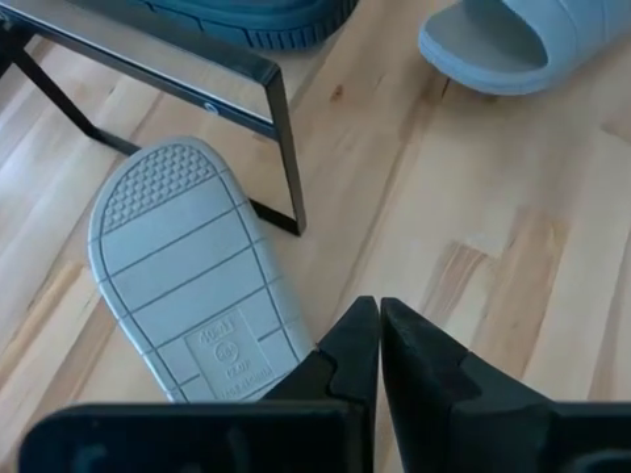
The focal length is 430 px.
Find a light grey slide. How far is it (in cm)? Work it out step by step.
Location: (197, 294)
Edges: (118, 317), (266, 239)
Size in the image = sqrt((266 - 118)^2 + (317 - 239)^2) = 167 px
Actual size ≈ 9.7 cm
Depth = focal length * actual size / size in the image = 430 * 9.7 / 167 = 25.0 cm
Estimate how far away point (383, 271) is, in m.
0.320
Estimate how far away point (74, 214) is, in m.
0.330
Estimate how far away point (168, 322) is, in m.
0.247
